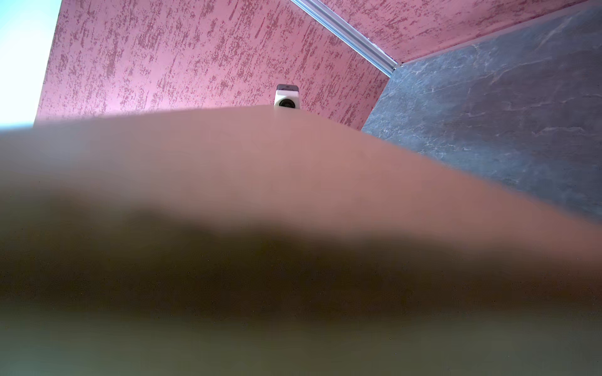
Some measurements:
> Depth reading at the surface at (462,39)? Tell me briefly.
Somewhere near 48.3 cm.
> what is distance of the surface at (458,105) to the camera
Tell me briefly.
Roughly 40.8 cm.
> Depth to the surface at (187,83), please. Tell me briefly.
Somewhere near 68.9 cm.
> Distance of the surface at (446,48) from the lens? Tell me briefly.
Somewhere near 52.2 cm.
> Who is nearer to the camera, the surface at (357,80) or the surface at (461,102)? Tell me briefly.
The surface at (461,102), by the look of it.
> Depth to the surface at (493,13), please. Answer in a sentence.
It's 39.4 cm away.
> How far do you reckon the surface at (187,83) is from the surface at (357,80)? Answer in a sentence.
They're about 58.3 cm apart.
